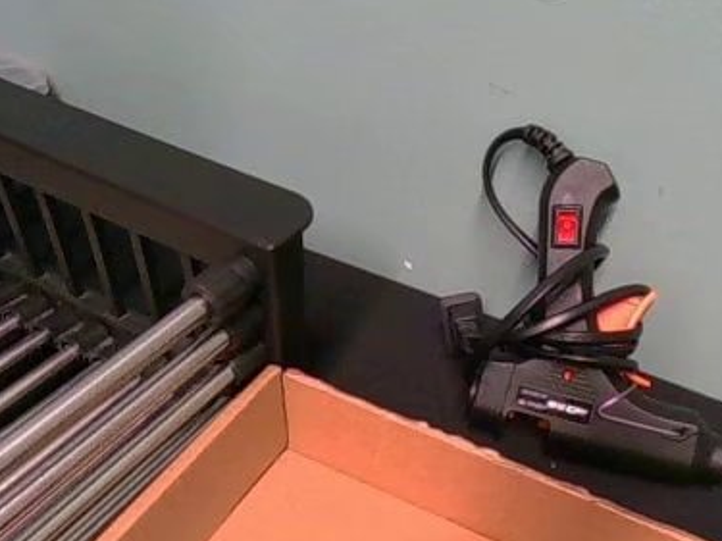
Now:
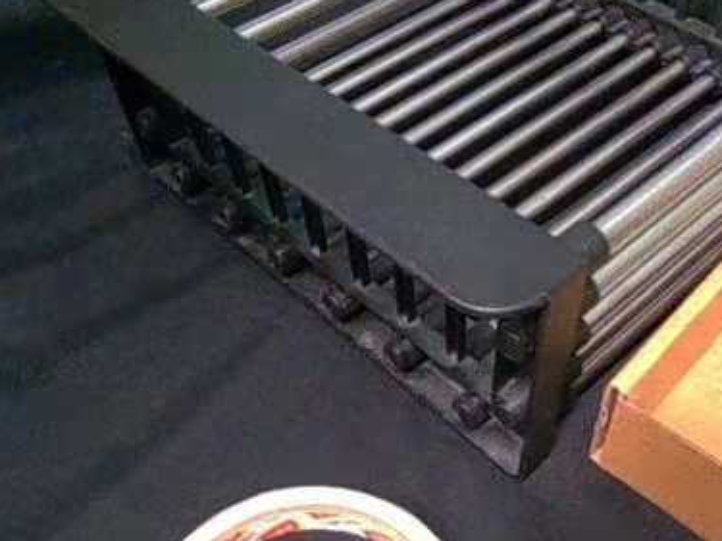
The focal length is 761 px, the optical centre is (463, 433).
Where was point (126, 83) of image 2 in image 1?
out of view
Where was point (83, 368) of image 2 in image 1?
out of view
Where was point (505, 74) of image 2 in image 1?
out of view
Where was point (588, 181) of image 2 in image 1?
out of view
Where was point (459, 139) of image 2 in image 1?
out of view
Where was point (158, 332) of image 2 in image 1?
out of view
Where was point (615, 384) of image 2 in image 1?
out of view
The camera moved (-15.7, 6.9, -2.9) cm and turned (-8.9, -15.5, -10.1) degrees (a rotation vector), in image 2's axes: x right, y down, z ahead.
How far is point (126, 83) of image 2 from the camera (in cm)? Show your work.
In image 1: out of view, so can't triangulate
Depth by eye ≈ 29.3 cm
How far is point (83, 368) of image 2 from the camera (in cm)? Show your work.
In image 1: out of view, so can't triangulate
Depth by eye ≈ 26.7 cm
